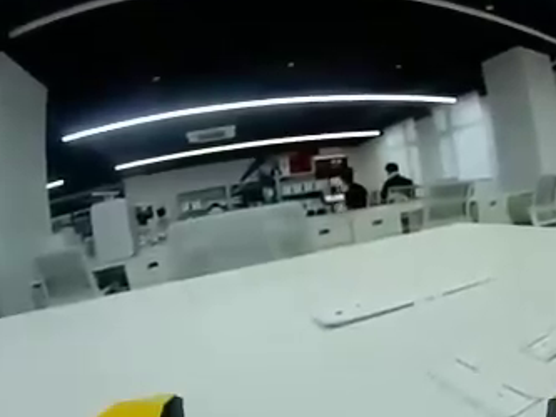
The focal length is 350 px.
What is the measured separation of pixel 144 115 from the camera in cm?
466.9

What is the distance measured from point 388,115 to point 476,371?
225.09 inches

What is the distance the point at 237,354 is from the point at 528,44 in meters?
4.699

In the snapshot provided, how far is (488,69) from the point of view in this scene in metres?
3.849

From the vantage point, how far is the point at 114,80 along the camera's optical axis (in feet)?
12.352

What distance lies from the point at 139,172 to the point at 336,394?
18.729 ft

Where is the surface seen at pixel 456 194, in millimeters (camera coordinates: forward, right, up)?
(2987, 1643, 168)

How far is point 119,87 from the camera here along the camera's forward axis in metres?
3.946

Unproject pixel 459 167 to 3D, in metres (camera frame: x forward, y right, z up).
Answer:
(4.972, 2.790, 0.714)

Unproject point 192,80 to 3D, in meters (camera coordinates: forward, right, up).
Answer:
(4.200, -1.134, 1.617)

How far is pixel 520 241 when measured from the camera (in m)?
0.844

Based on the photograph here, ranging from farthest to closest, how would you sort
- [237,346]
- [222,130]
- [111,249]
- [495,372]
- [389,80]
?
1. [222,130]
2. [389,80]
3. [111,249]
4. [237,346]
5. [495,372]

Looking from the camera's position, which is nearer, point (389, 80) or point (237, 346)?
point (237, 346)

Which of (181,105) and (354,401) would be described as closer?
(354,401)

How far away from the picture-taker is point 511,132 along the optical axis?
3582mm

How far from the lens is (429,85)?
4.739m

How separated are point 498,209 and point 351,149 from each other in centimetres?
295.3

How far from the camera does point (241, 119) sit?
17.561 feet

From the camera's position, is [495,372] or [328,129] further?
[328,129]

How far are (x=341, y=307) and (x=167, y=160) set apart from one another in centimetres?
533.7

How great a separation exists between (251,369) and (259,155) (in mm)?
5251

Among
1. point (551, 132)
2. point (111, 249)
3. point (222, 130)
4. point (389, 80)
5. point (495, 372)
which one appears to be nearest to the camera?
point (495, 372)

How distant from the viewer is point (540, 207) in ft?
8.656
